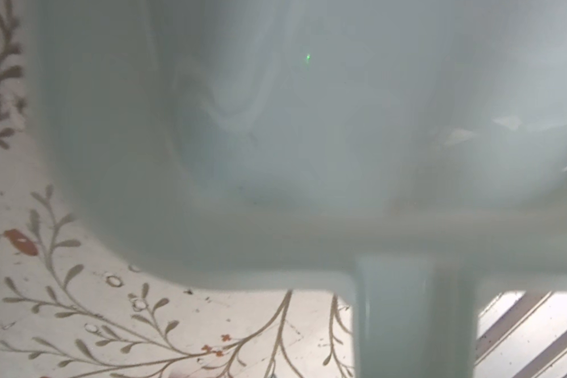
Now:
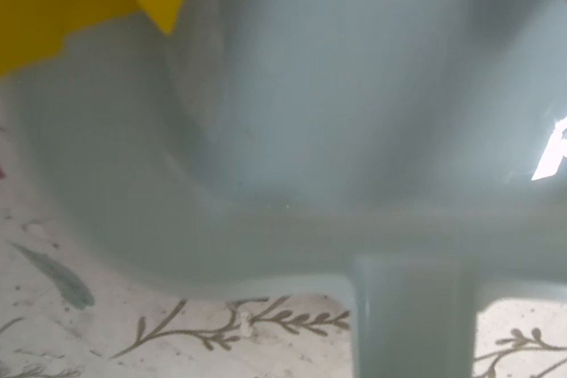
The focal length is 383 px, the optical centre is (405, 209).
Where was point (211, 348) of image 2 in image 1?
out of view
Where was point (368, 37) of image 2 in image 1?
out of view
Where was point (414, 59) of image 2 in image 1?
out of view
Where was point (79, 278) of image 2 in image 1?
out of view
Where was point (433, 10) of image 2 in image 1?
out of view
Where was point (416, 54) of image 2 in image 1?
out of view
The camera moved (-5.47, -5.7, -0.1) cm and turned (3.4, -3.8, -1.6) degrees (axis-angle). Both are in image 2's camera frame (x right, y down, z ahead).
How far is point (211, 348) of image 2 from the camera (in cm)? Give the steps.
Match in image 1: out of view, so can't triangulate
Depth by eye ≈ 12.6 cm
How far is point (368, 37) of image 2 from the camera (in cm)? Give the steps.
Match in image 1: out of view, so can't triangulate
Depth by eye ≈ 7.5 cm
